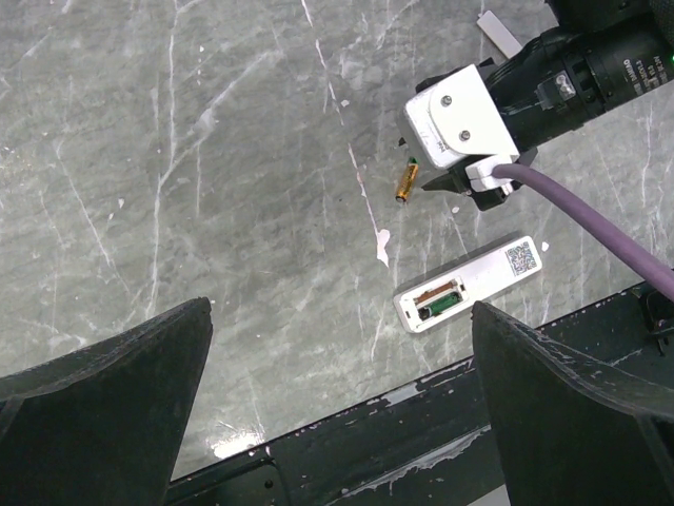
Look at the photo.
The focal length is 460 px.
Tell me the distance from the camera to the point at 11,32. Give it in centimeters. 34.7 cm
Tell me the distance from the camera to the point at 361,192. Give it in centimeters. 40.5 cm
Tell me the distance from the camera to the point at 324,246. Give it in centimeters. 39.0 cm
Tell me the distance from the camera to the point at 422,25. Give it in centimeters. 44.5 cm
